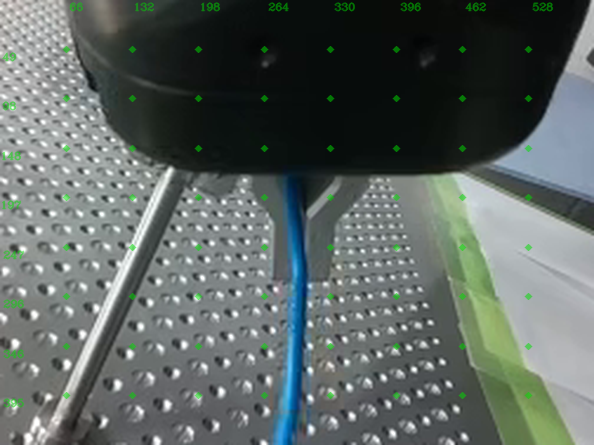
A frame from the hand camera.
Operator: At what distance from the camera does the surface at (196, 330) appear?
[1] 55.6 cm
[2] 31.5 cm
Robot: 2
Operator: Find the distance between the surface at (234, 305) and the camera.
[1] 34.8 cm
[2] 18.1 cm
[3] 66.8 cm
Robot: 1
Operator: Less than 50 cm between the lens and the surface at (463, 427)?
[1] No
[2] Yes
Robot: 2
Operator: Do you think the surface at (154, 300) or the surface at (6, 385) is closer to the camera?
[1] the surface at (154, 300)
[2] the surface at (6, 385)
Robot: 2
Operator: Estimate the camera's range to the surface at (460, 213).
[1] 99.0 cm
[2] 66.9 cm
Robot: 2
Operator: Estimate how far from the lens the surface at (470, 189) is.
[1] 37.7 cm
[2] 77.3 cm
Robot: 2
